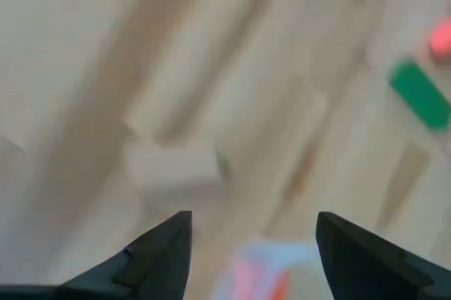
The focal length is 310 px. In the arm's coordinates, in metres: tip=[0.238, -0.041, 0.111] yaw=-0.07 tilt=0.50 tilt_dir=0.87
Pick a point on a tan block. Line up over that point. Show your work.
Tan block: pixel (174, 171)
Where the gripper would land: (193, 207)
Offset right in the picture ≈ -0.015 m
Offset up in the picture ≈ 0.027 m
Picture right, in the arm's axes = (cos(yaw), sin(yaw)) = (cos(-0.07), sin(-0.07)) = (0.998, -0.070)
Picture up, in the arm's axes = (-sin(yaw), cos(yaw)) = (0.070, 0.998)
Move = offset right × picture right + offset up × picture up = -0.015 × (0.998, -0.070) + 0.027 × (0.070, 0.998) = (-0.013, 0.028) m
Goal = tip + move = (0.238, -0.041) + (-0.013, 0.028) = (0.225, -0.013) m
Length of the move = √((-0.013)² + 0.028²) = 0.031 m
Lined up already (within 0.02 m)? 0.031 ≥ 0.02, so no
